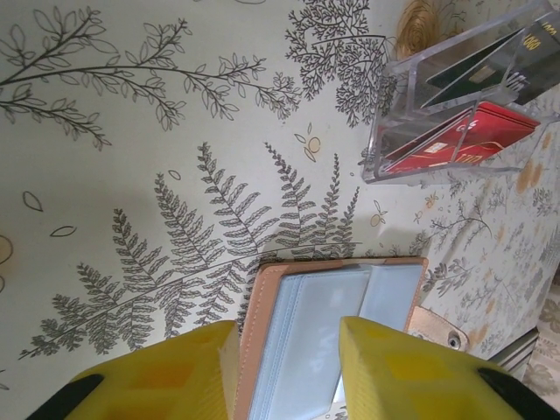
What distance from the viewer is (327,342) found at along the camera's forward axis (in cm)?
19.1

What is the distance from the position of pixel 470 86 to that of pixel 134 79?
147mm

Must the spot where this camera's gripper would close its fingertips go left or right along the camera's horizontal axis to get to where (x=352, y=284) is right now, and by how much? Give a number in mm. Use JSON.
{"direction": "right", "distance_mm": 37}

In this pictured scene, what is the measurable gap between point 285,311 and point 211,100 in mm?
103

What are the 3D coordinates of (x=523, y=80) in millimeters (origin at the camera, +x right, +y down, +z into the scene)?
(125, -68, 176)

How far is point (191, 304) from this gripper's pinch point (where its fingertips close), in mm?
62

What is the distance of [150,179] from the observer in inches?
4.62

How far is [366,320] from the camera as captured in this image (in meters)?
0.087

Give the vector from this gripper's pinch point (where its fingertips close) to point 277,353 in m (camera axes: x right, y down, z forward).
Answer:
(-0.004, 0.038, 0.080)

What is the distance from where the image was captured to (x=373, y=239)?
21.3 cm

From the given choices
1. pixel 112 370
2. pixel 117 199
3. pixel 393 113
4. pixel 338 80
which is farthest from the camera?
pixel 393 113

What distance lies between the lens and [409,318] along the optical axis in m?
0.256

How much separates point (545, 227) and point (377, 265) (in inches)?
16.30

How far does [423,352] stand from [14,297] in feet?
0.375

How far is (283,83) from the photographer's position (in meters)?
0.140

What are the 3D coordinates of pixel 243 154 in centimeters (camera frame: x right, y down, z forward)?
(-1.6, -2.3, 13.8)

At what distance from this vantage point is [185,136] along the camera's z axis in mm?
121

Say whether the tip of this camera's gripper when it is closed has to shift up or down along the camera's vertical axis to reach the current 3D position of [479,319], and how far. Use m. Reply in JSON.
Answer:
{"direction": "down", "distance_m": 0.096}

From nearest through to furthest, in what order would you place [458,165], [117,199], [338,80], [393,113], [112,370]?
[112,370] < [117,199] < [338,80] < [393,113] < [458,165]

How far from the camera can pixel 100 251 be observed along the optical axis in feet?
0.371

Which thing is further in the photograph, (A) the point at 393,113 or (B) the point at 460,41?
(A) the point at 393,113

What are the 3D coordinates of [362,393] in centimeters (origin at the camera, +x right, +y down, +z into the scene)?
(1.6, 3.7, 6.8)

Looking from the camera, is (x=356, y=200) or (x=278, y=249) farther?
(x=356, y=200)

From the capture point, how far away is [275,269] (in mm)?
159

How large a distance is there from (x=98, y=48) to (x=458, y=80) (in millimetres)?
149

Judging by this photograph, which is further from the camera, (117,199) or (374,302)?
(374,302)

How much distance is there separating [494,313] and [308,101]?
1.408ft
